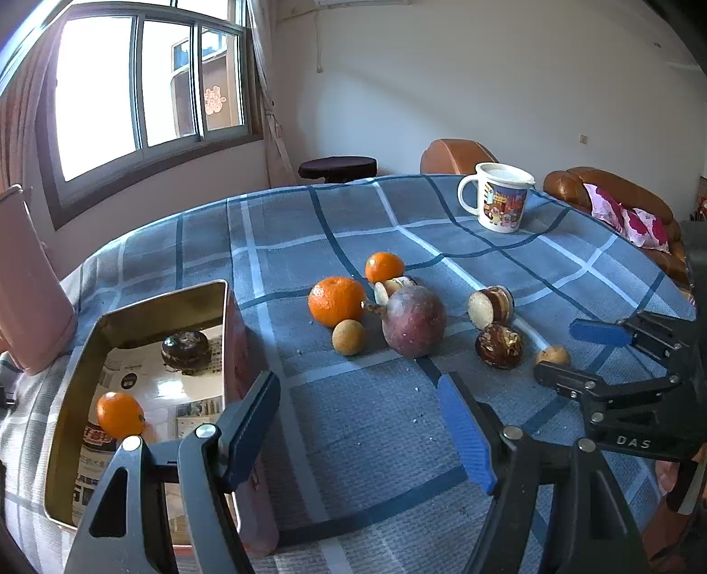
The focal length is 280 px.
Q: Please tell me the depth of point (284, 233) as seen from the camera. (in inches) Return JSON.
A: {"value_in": 14.3}
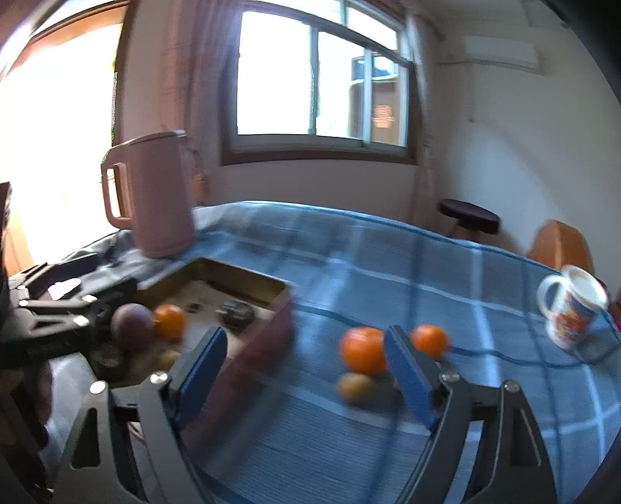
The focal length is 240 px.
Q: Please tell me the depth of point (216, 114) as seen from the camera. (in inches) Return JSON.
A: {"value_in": 36.9}
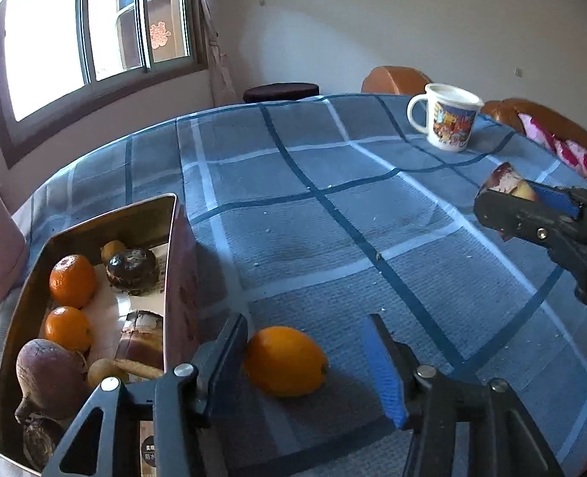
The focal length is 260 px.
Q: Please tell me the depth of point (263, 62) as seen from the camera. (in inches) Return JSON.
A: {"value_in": 82.6}
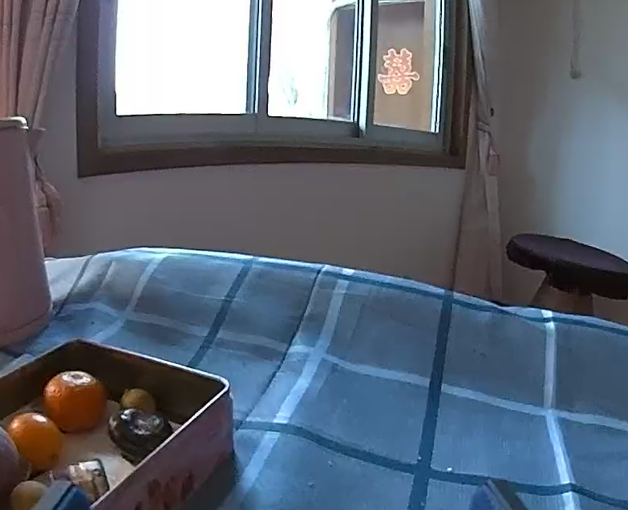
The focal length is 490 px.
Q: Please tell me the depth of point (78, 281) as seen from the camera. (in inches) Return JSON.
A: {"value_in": 21.3}
